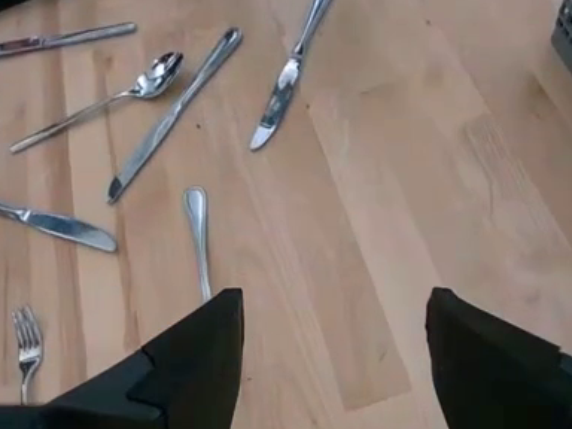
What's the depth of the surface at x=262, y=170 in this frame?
It's roughly 41.9 cm from the lens.
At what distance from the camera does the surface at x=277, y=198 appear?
The depth is 40.4 cm.
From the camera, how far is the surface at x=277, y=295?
Looks like 36.8 cm.
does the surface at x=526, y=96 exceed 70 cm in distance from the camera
no
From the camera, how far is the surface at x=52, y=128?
Somewhere near 49.6 cm.
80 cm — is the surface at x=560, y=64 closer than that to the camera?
yes
